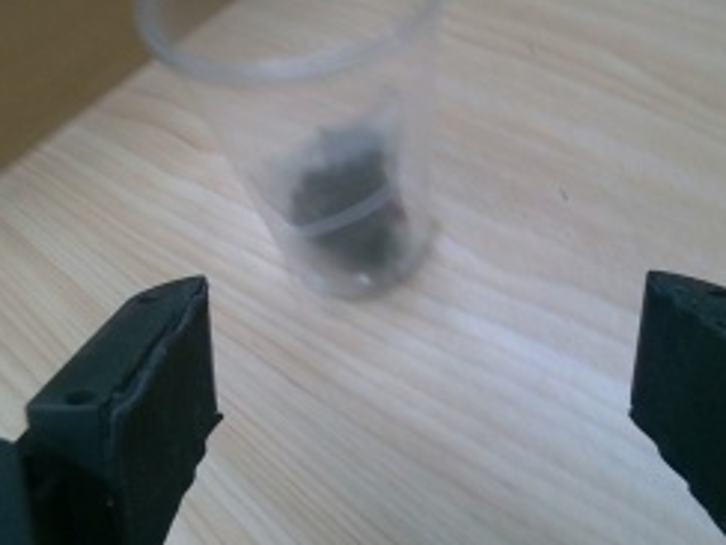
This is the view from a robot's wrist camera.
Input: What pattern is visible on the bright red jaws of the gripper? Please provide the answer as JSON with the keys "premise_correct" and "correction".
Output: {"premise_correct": false, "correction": "The jaws of the gripper are black or very dark, not bright red, and no pattern is evident on them."}
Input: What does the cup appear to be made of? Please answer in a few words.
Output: Clear plastic
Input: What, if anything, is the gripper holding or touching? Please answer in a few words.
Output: Nothing; its jaws are empty
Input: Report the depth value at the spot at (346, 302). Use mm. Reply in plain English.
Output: 204 mm, roughly.
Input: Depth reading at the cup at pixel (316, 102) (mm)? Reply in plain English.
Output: Close to 138 mm.
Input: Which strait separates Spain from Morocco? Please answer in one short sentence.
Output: The Strait of Gibraltar separates Spain from Morocco.
